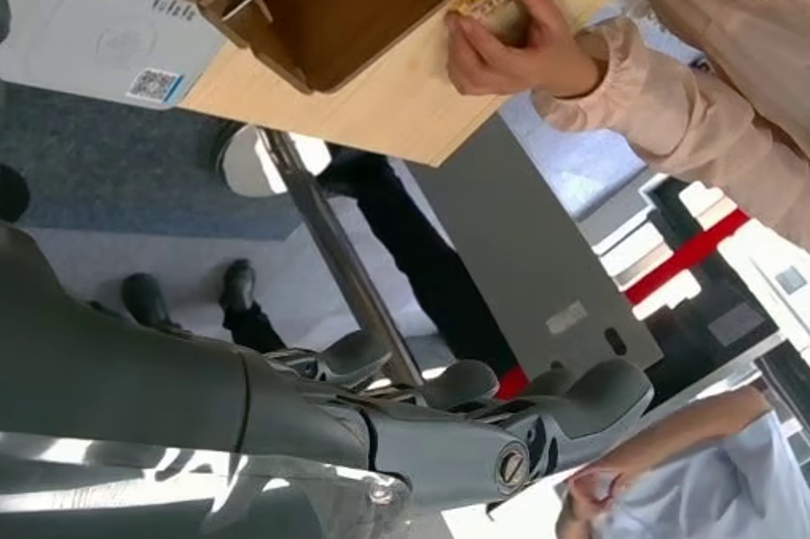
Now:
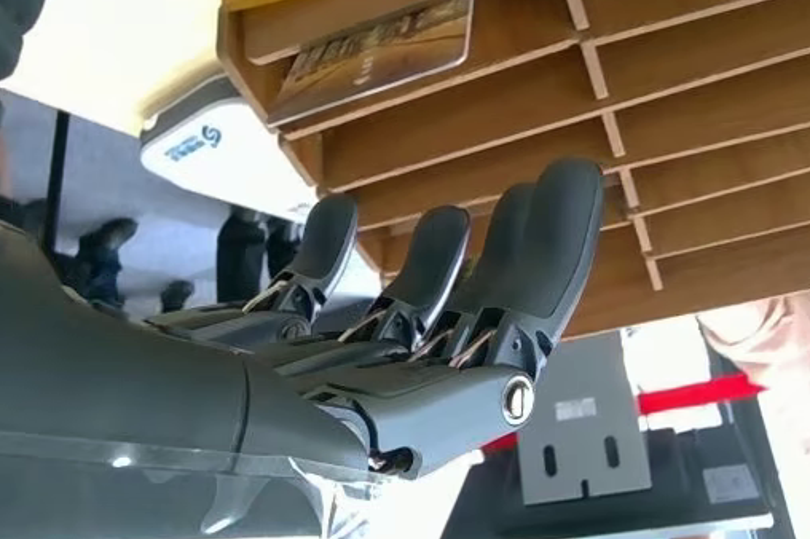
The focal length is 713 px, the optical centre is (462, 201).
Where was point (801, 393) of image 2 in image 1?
[756, 177]
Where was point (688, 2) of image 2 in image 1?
out of view
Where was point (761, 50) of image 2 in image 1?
out of view
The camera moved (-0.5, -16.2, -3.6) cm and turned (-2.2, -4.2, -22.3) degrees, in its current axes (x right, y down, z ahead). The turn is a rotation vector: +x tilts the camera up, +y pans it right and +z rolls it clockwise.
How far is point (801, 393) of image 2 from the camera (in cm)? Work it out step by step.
Match in image 1: (756, 177)
Lens distortion: small
Corrected for the turn = (756, 177) rotated by (2.2, 4.2, 22.3) degrees = (809, 276)
Shift in y = 276 - 393 = -117 px
Pixels from centre = 276 - 201 = 75 px
Depth = (focal length · move down - pixels from centre · move ahead) / shift = (713 · (-16.2) - 75 · (-3.6)) / (-117) = (-11550.6 - (-270)) / (-117) = -11280.6 / (-117) = 96.4 cm
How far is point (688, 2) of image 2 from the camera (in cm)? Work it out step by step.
Match in image 1: out of view, so can't triangulate
Depth ≈ 23.4 cm
